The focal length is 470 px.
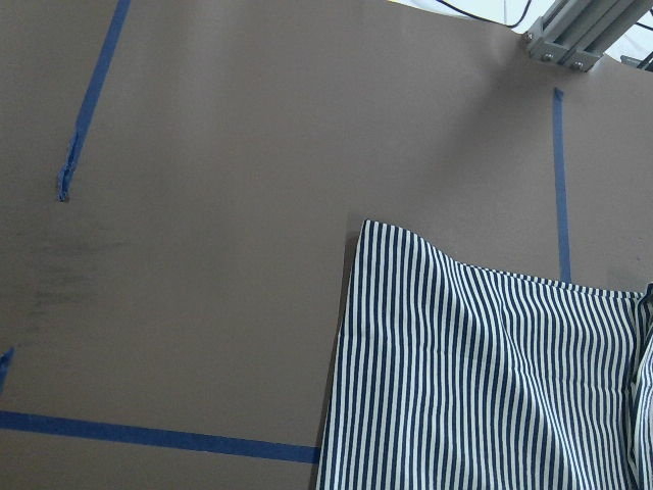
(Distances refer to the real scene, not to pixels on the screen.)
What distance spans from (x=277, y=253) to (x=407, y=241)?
10.1cm

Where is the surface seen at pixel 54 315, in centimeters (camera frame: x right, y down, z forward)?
(-17.8, 4.5, 30.9)

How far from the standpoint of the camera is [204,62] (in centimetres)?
39.1

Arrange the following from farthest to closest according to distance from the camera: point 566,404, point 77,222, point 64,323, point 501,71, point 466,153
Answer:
point 501,71 > point 466,153 > point 566,404 > point 77,222 > point 64,323

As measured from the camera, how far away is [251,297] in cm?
33.8

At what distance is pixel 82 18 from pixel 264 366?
314 mm

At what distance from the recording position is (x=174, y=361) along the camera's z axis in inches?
12.38

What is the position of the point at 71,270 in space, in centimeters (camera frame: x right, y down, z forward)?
(-17.2, 1.5, 32.0)

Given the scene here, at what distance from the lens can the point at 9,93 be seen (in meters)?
0.351

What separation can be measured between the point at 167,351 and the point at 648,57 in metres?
0.597

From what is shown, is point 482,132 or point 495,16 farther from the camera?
point 495,16

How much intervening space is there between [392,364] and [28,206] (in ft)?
0.910

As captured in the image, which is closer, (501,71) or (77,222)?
(77,222)

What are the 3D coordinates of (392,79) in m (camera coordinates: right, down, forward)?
(0.058, -0.150, 0.423)

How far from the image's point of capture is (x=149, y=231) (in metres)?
0.339

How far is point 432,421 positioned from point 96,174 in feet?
0.976

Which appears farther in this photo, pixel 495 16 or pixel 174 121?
pixel 495 16

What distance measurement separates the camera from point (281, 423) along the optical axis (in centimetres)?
31.5

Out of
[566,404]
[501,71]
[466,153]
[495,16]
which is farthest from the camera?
[495,16]

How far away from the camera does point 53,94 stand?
0.357m

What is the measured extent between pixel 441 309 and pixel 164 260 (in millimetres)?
205

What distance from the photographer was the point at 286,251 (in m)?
0.354

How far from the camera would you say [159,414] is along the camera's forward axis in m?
0.303
